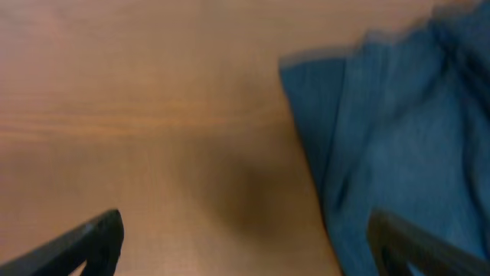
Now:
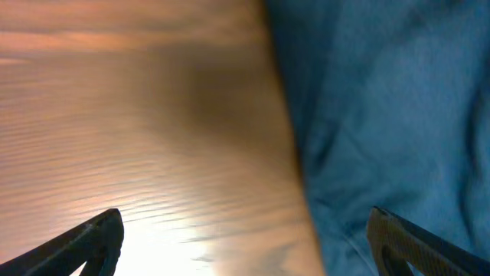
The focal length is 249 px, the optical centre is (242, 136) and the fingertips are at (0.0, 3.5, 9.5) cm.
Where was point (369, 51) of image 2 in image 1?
[369, 127]
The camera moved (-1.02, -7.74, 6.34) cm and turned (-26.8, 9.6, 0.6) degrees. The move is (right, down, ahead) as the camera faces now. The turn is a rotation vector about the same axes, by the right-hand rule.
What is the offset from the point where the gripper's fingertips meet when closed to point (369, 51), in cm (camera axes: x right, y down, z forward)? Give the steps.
Same point in image 1: (369, 127)
Lens distortion: small
Corrected for the turn = (369, 127) rotated by (26.8, -9.6, -0.6) degrees = (332, 3)
Parallax in y = 3 − 51 = -48 px
Pixels from centre = 3 − 136 = -133 px
Depth = (focal length × move down − pixels from centre × move ahead) / parallax = (249 × (-7.74) − (-133) × 6.34) / (-48) = (-1927.26 − (-843.22)) / (-48) = -1084.04 / (-48) = 22.6 cm
Right of the camera = (x − centre x) × depth / focal length = (369 − 242) × 22.6 / 249 = 11.5 cm
Down from the camera = (y − centre y) × depth / focal length = (51 − 136) × 22.6 / 249 = -7.7 cm
Offset = (right, down, depth) − fingertips = (11.5, -7.7, 22.6) − (0.0, 3.5, 9.5) = (11.5, -11.2, 13.1) cm
Would closing now pinch that exact spot? no
